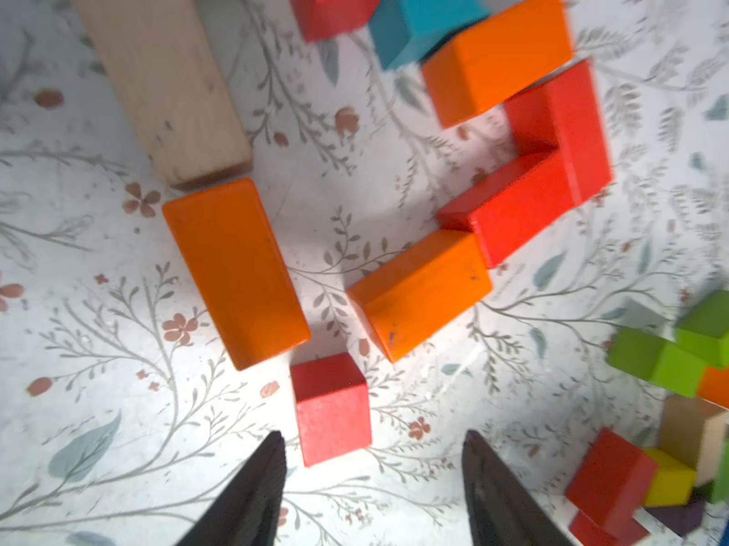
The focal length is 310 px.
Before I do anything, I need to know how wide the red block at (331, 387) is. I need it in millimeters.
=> 30 millimeters.
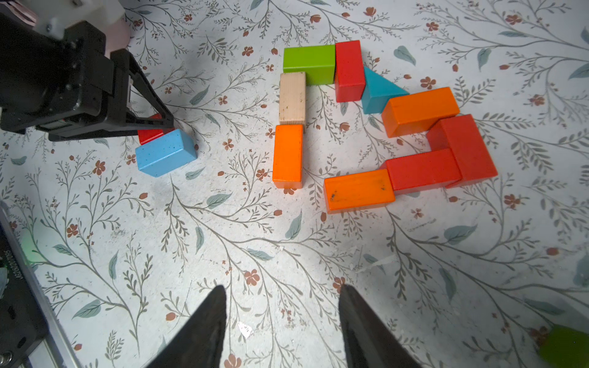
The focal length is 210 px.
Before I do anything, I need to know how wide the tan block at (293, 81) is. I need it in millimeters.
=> 29 millimeters.
